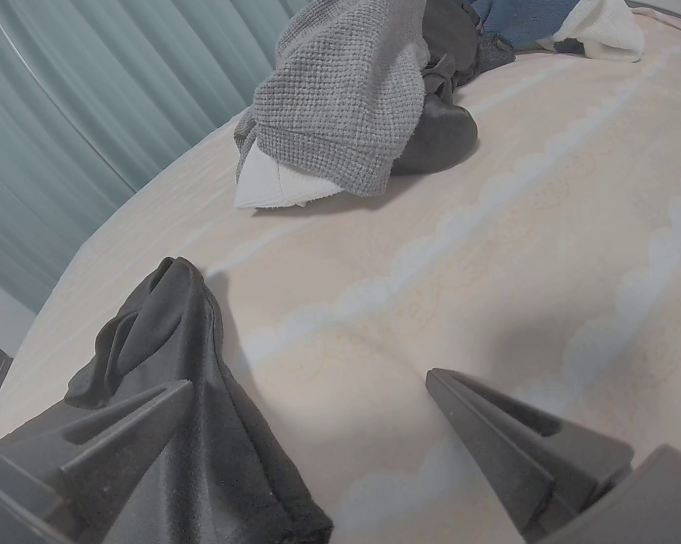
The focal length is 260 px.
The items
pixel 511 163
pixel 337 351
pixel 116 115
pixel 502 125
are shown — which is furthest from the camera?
pixel 116 115

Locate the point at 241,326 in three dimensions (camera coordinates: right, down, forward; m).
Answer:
(-0.050, 0.029, 0.124)

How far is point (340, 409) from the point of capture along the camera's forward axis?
8.4 cm

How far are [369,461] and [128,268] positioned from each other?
1.124ft

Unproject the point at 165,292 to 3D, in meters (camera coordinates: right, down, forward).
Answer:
(-0.101, 0.013, 0.128)

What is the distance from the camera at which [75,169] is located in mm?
864

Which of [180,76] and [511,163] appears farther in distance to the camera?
[180,76]

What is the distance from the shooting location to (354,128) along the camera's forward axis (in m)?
0.108

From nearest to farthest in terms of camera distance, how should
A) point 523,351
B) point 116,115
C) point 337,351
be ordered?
point 523,351 < point 337,351 < point 116,115

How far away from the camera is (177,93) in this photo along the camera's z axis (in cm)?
89.0

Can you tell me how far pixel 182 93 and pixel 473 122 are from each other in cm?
136.2

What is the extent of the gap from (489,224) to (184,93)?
139.8 centimetres

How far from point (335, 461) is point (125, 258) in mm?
389

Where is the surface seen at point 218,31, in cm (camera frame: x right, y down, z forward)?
(-51.6, -109.4, 78.0)

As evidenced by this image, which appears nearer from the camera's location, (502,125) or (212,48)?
(502,125)

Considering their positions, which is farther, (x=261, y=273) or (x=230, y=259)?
(x=230, y=259)

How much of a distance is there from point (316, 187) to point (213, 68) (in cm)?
130.1

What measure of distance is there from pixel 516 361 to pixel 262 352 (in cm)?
9.9

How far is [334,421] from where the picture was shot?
0.269 ft

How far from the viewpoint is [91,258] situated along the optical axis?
0.472 meters

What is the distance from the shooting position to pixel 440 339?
0.284 feet

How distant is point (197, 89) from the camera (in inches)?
36.20

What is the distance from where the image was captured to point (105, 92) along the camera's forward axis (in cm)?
72.1
